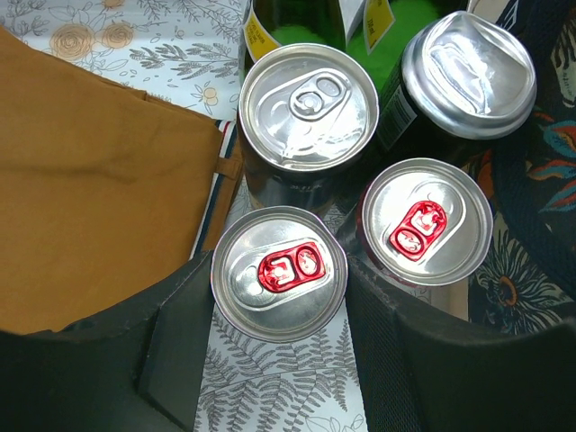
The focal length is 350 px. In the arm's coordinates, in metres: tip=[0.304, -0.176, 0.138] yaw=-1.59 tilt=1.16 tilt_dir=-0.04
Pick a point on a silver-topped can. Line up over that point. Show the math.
Silver-topped can: at (279, 263)
Where the gripper would land: (277, 261)
Offset right in the picture ≈ 0.000 m
Offset up in the picture ≈ -0.005 m
Picture right, in the arm's axes = (cos(yaw), sin(yaw)) = (cos(-1.59), sin(-1.59)) = (-0.019, -1.000)
Picture up, in the arm's axes = (-sin(yaw), cos(yaw)) = (1.000, -0.019)
Move = offset right × picture right + offset up × picture up = 0.000 × (-0.019, -1.000) + (-0.005) × (1.000, -0.019) = (-0.005, 0.000) m
Target = tip + move = (0.304, -0.176) + (-0.005, 0.000) = (0.299, -0.176) m
Distance to move = √((-0.005)² + 0.000²) = 0.005 m
Lined up to begin with (within 0.02 m)? 0.005 < 0.02, so yes
